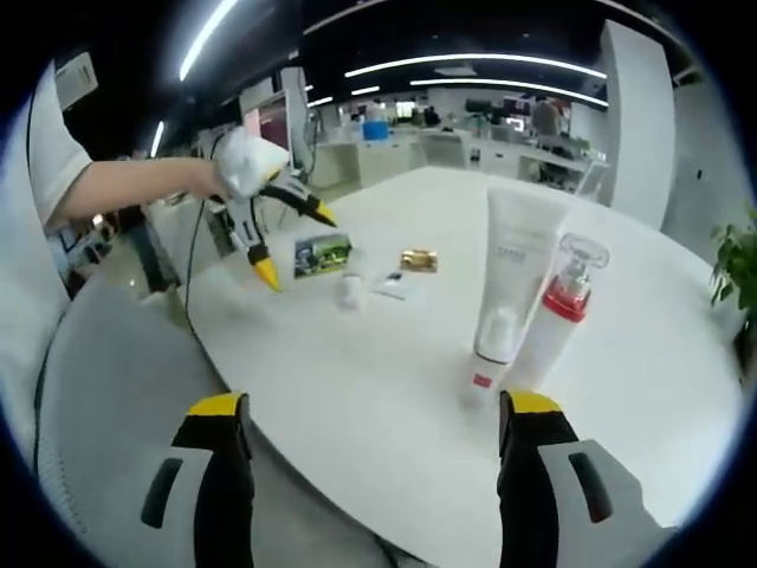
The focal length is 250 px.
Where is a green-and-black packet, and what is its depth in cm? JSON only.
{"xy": [322, 252], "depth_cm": 49.3}
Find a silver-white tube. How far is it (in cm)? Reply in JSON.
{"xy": [350, 288], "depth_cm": 36.1}
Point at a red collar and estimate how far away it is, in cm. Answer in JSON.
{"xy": [563, 311], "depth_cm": 13.9}
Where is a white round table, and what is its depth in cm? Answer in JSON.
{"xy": [355, 379], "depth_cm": 26.0}
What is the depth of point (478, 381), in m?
0.19
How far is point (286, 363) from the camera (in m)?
0.28
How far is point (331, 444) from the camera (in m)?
0.20
